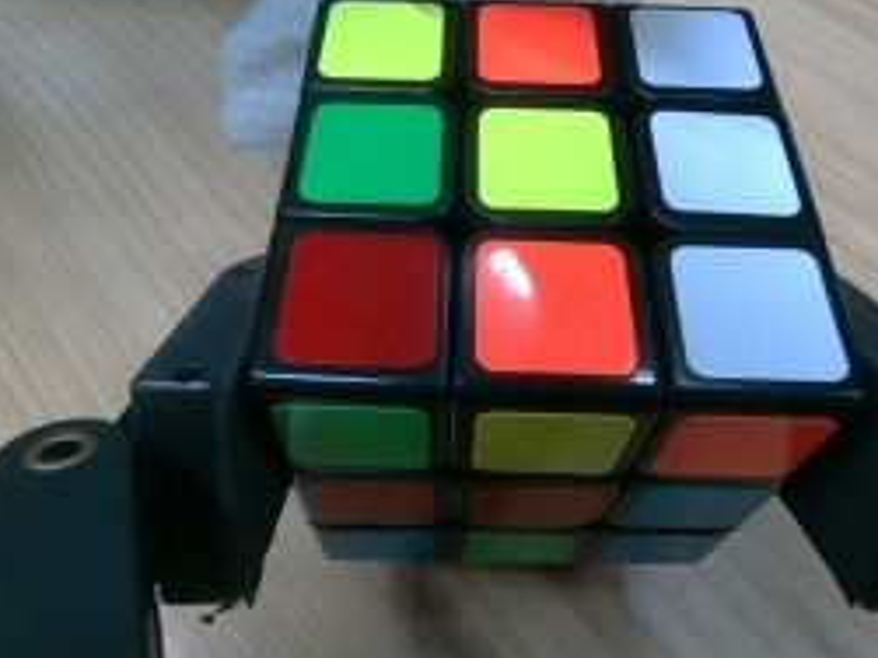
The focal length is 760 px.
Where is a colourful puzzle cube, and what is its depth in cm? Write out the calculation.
Location: (547, 264)
Edge pixels: (265, 276), (835, 288)
Apparent size = sqrt((835 - 265)^2 + (288 - 276)^2) = 570 px
True size ≈ 5.7 cm
Depth = focal length * true size / apparent size = 760 * 5.7 / 570 = 7.6 cm
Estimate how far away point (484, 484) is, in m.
0.083
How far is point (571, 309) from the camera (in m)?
0.074
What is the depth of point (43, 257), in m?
0.164
